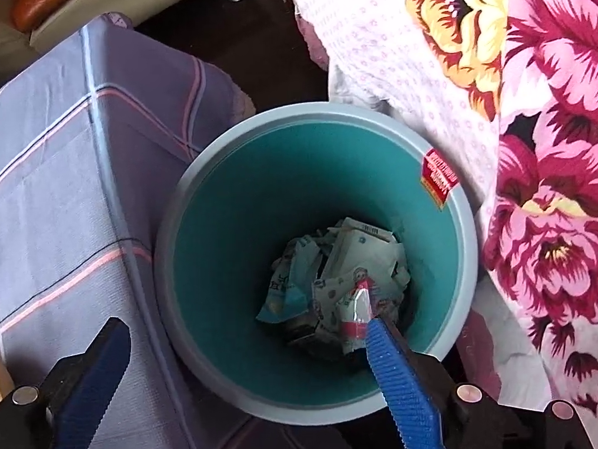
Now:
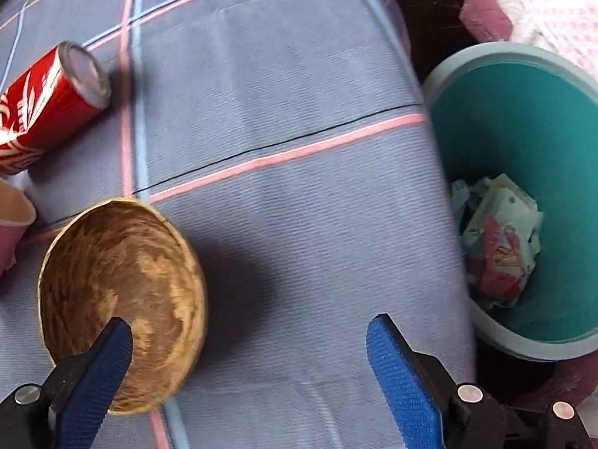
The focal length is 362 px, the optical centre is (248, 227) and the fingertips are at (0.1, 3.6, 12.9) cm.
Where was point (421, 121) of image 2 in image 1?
[116, 256]
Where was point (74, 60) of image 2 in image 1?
out of view
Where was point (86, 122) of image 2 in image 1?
out of view
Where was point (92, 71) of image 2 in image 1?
out of view
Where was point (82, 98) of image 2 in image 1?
out of view
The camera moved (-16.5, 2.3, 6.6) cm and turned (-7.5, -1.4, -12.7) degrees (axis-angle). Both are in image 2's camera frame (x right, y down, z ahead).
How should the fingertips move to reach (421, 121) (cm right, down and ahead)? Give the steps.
Same point in image 1: (116, 256)
Lens distortion: too large to triangulate
Depth: about 16.1 cm
Right of the camera: about 8.6 cm
Down from the camera: about -5.3 cm
From the fingertips = (right, down, depth) - fingertips = (8.6, -5.3, 16.1) - (0.1, 3.6, 12.9) = (8.5, -8.9, 3.2) cm
Between the fingers? no
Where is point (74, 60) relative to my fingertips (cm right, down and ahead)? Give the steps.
Same point in image 1: out of view, so can't triangulate
Depth: about 19.2 cm
Right of the camera: about -11.0 cm
Down from the camera: about -10.6 cm
From the fingertips = (right, down, depth) - fingertips = (-11.0, -10.6, 19.2) - (0.1, 3.6, 12.9) = (-11.1, -14.2, 6.3) cm
Between the fingers? no
